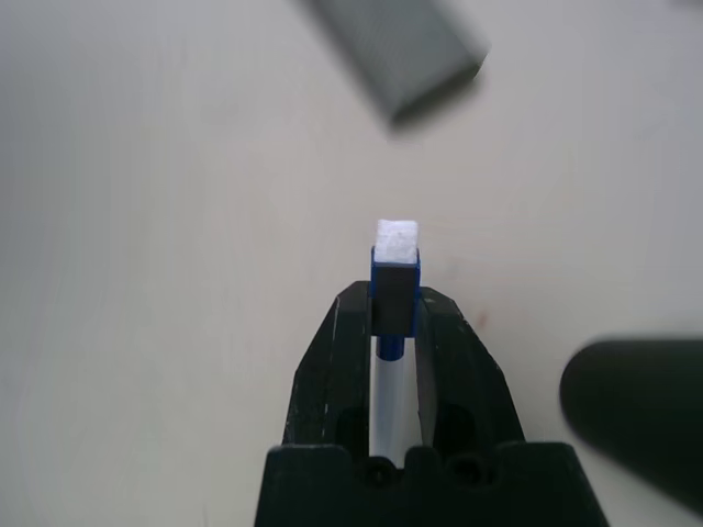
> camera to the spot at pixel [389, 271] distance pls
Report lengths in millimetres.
Seen from the camera, the spot at pixel [389, 271] lies at a depth of 120mm.
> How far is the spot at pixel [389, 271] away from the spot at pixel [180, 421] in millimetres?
Going straight from the spot at pixel [389, 271] to the spot at pixel [180, 421] covers 145mm.
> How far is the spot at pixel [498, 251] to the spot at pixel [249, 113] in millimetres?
The distance of the spot at pixel [498, 251] from the spot at pixel [249, 113] is about 145mm.
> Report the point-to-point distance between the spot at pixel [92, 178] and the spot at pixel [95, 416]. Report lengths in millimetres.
As the crow flies, the spot at pixel [92, 178] to the spot at pixel [95, 416] is 115mm.
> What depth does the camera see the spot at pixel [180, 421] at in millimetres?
The distance from the camera to the spot at pixel [180, 421] is 206mm.
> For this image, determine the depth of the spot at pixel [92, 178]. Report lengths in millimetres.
Measured from the camera, the spot at pixel [92, 178] is 214mm away.
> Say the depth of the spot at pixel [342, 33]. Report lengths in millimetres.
The spot at pixel [342, 33] has a depth from the camera of 228mm.
